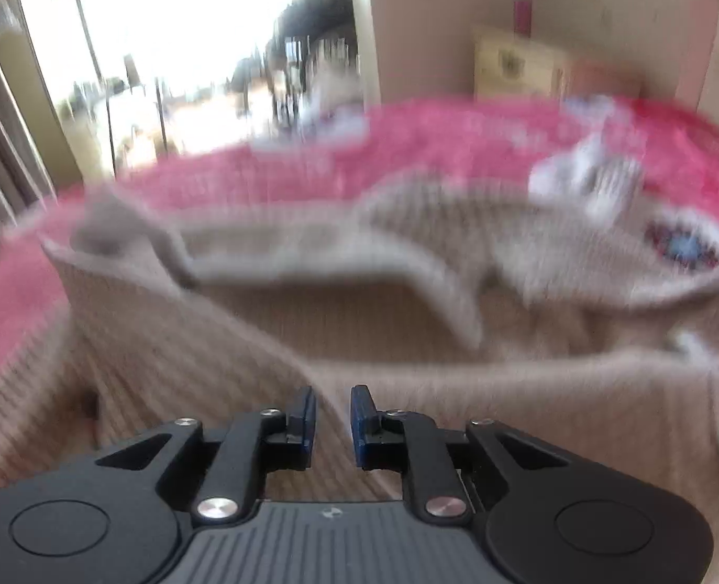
Work out how far the surface at (429,356) is from the camera's viewpoint. Use a full sentence.
=> The camera sees the surface at (429,356) at a depth of 0.246m.
Relative to the camera, is the surface at (572,285) farther off than the surface at (498,123)? True or false?
=> False.
What's the range from the camera to the surface at (308,199)? Use a full sentence.
=> The image puts the surface at (308,199) at a depth of 0.401m.
i need the depth for the surface at (156,451)
Use a full sentence.
=> Along the camera's viewing axis, the surface at (156,451) is 0.068m out.
What's the distance from my viewpoint to the surface at (403,340)? Use a full sentence.
=> The depth at the surface at (403,340) is 0.256m.
Report the depth value at the surface at (348,26). Use a full sentence.
=> The estimated depth of the surface at (348,26) from the camera is 1.478m.
